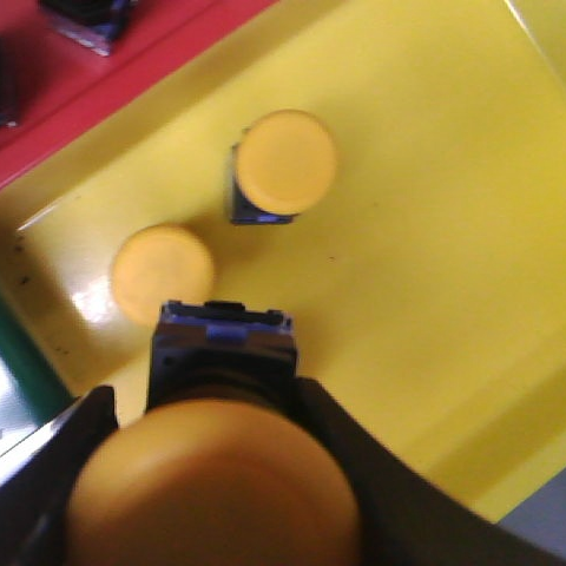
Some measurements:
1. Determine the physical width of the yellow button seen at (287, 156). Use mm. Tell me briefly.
The real-world width of the yellow button seen at (287, 156) is close to 39 millimeters.
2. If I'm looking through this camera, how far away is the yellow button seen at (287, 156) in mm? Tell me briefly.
Along the camera's viewing axis, the yellow button seen at (287, 156) is 214 millimeters out.
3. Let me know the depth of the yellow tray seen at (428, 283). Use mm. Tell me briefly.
Looking through the camera, the yellow tray seen at (428, 283) is about 293 millimeters away.
